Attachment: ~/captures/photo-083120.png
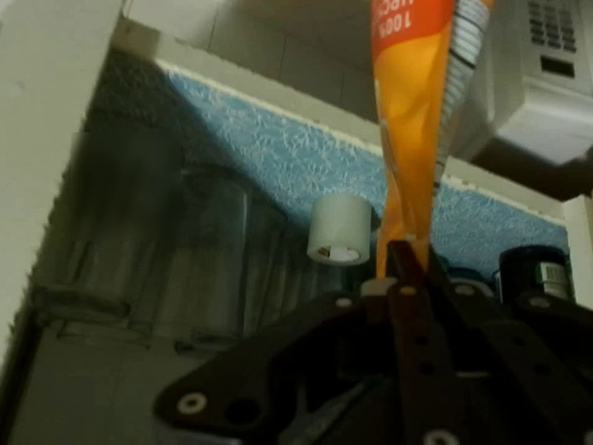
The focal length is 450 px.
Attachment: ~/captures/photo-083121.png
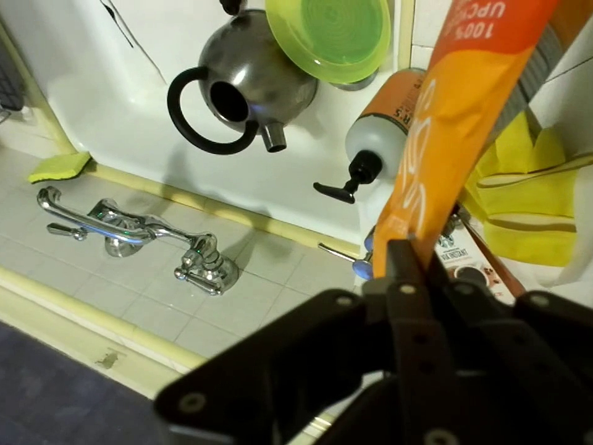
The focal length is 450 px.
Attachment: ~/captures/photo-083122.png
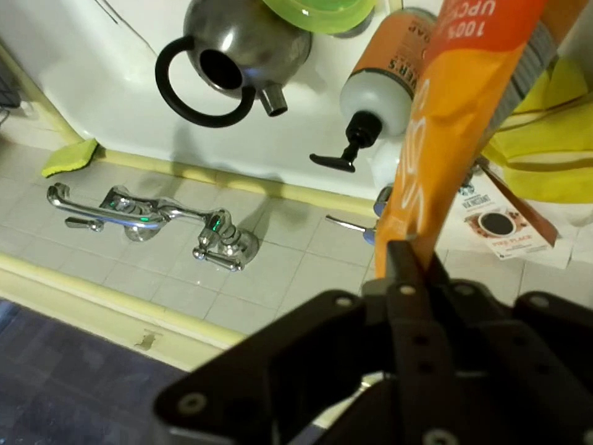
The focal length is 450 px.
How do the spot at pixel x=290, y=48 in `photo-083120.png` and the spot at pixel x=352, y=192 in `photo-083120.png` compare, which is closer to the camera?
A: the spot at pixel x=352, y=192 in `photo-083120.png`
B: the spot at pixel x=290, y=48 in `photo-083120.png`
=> A
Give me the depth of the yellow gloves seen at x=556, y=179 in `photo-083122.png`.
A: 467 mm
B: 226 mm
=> A
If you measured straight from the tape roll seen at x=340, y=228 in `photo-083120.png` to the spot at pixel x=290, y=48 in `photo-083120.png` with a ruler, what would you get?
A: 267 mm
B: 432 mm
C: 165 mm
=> B
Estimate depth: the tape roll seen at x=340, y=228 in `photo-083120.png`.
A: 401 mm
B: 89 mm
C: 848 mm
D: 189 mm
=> A
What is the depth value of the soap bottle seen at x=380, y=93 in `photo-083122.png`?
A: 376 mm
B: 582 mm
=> A
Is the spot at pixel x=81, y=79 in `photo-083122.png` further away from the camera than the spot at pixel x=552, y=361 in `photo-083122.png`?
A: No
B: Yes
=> B
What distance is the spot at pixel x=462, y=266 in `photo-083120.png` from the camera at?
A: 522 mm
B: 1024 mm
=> A
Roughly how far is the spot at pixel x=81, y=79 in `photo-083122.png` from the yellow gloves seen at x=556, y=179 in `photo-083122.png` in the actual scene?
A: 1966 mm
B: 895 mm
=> B
